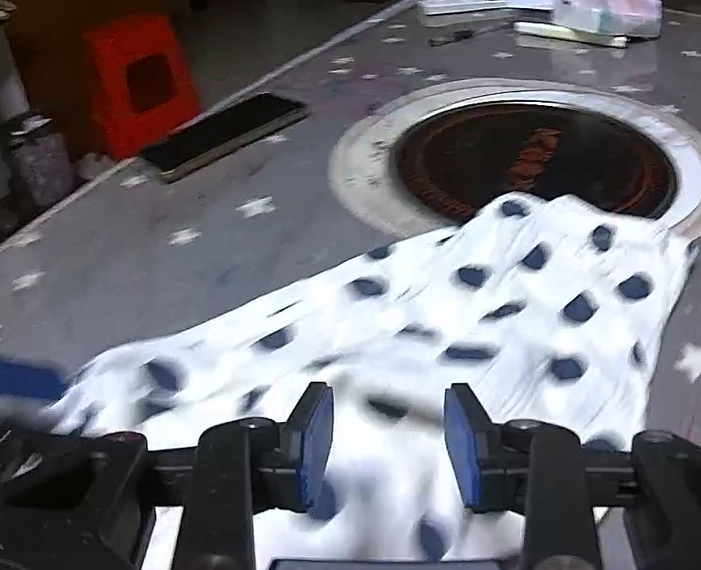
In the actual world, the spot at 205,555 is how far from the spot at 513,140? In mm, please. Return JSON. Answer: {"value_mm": 482}
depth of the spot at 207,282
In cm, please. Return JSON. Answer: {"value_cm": 37.7}
